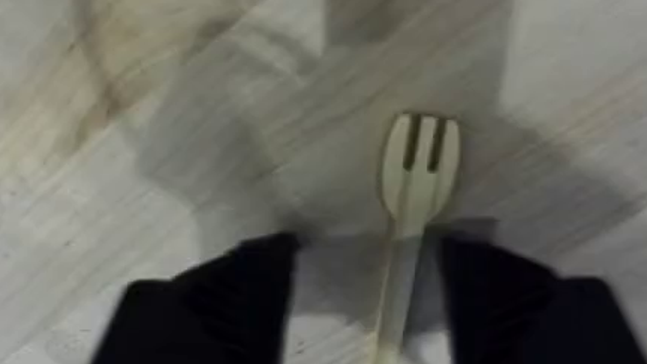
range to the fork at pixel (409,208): 198 millimetres
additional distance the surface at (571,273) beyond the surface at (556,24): 33 millimetres
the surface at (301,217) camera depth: 204 millimetres
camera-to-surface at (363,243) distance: 206 millimetres
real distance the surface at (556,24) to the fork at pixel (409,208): 78 millimetres
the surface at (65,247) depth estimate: 217 millimetres
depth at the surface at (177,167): 200 millimetres
